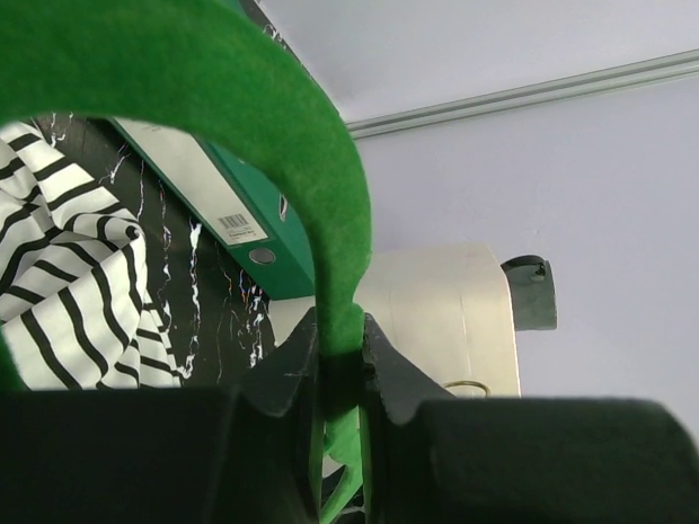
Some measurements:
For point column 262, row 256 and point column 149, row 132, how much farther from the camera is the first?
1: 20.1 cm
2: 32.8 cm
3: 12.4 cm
3
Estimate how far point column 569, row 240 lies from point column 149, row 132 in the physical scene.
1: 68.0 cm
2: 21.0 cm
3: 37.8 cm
1
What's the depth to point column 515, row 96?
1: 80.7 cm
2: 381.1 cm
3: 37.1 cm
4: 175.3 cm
1
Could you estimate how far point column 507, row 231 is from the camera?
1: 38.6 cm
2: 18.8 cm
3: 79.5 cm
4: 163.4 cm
3
